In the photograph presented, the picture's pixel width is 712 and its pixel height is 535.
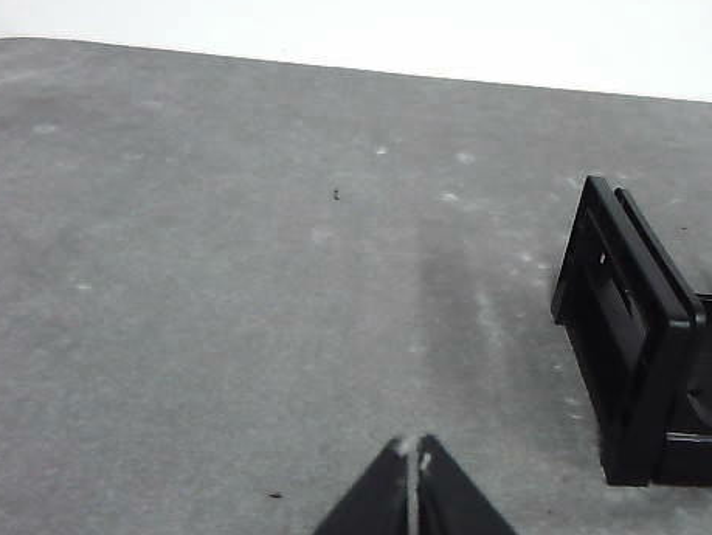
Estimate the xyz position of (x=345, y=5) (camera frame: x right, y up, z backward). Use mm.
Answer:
(-9, 244, -670)

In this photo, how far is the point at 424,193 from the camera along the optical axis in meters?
0.481

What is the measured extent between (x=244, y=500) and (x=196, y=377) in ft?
0.233

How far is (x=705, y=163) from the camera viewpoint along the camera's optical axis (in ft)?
1.850

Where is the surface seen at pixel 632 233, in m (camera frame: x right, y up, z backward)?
(0.111, 0.014, -0.277)

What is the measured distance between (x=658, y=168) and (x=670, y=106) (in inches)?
6.88

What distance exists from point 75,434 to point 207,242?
152 mm

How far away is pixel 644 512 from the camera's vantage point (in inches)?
10.07

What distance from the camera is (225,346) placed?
32.7cm

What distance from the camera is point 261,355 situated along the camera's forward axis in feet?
1.060

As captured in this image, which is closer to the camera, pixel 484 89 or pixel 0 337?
pixel 0 337

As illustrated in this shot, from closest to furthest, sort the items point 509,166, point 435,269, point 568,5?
point 435,269 < point 509,166 < point 568,5

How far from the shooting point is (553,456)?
10.92 inches

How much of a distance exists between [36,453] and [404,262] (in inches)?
8.18

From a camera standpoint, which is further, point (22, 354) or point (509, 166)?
point (509, 166)

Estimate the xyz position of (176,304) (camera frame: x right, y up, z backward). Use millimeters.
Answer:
(-88, -18, -354)

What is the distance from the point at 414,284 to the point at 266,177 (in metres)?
0.154

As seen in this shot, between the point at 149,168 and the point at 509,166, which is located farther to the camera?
the point at 509,166

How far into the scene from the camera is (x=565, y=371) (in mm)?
325

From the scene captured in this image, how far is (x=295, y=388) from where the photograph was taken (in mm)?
305

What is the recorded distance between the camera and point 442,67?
0.693 metres

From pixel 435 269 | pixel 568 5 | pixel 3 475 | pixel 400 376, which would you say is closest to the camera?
pixel 3 475

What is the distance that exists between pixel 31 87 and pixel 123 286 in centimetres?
31.2
